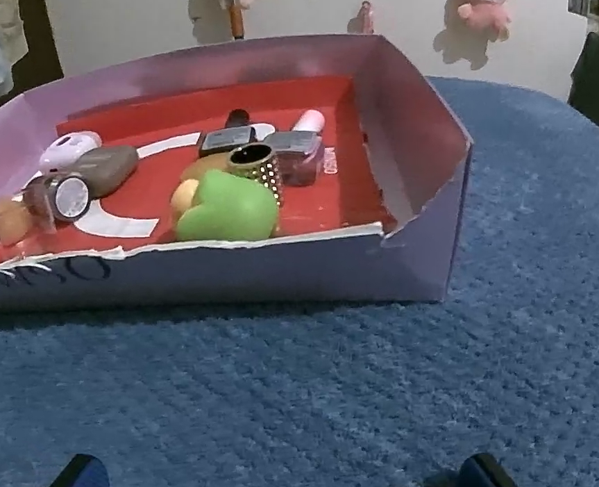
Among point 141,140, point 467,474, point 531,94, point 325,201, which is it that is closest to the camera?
point 467,474

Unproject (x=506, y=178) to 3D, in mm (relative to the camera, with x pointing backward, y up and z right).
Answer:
(-250, 47, 131)

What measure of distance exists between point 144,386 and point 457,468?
111mm

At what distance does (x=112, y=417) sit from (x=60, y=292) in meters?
0.061

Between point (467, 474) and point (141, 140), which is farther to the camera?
point (141, 140)

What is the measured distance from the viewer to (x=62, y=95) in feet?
1.061

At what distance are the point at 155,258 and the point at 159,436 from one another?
61 mm

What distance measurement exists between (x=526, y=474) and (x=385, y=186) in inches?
6.62

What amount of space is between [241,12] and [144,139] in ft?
3.686

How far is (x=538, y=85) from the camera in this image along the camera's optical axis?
1270 millimetres

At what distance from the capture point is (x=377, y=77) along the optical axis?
0.983 feet

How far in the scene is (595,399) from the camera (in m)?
0.121

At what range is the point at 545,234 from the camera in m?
0.200

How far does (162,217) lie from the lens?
0.755 feet

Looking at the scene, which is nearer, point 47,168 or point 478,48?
point 47,168

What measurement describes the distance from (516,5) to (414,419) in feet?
4.864

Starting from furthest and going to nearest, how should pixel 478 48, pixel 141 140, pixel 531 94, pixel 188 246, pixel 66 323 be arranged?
pixel 478 48 > pixel 531 94 > pixel 141 140 > pixel 66 323 > pixel 188 246

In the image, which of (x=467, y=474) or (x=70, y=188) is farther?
(x=70, y=188)

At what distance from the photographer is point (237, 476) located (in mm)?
112

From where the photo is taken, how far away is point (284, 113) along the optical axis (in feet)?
1.073

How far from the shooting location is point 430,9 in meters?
1.181

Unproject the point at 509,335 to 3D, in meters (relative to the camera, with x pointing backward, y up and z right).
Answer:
(-0.148, -0.032, 0.082)

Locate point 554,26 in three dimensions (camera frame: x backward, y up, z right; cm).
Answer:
(-113.1, 79.5, 85.1)
